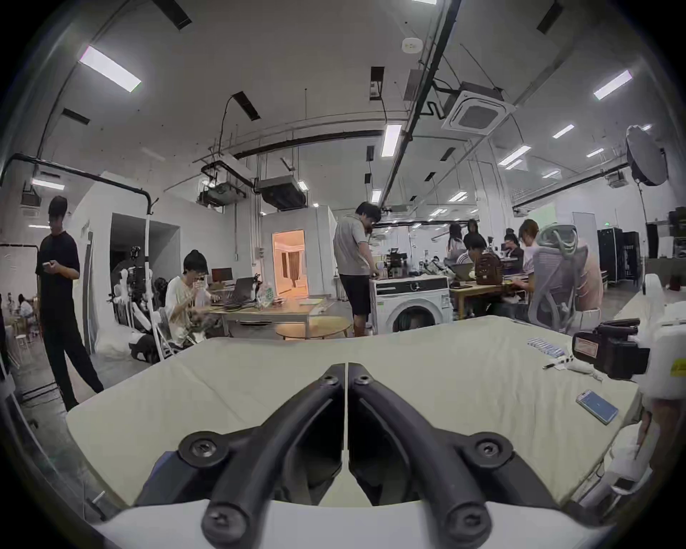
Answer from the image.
In this photo, of the spot at pixel (316, 273) and the spot at pixel (192, 210), the more distant one is the spot at pixel (316, 273).
Straight-line distance, the spot at pixel (302, 119) to the spot at pixel (245, 215): 11 feet.
By my estimate, the spot at pixel (302, 119) is 15 feet from the camera.
